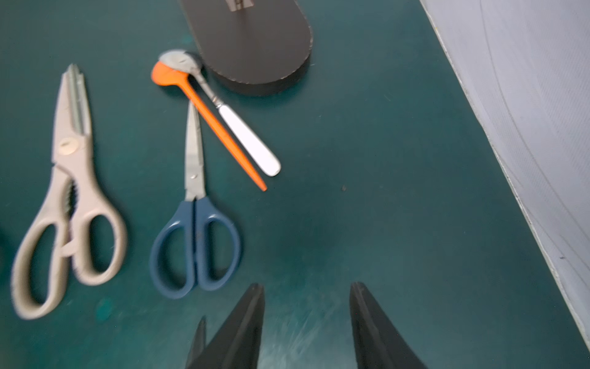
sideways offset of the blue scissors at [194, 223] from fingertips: 0.095 m left.
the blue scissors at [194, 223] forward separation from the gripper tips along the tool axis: 0.085 m.
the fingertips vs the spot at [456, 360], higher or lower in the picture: Higher.
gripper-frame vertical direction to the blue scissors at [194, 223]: Down.
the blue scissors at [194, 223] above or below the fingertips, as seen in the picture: Above.
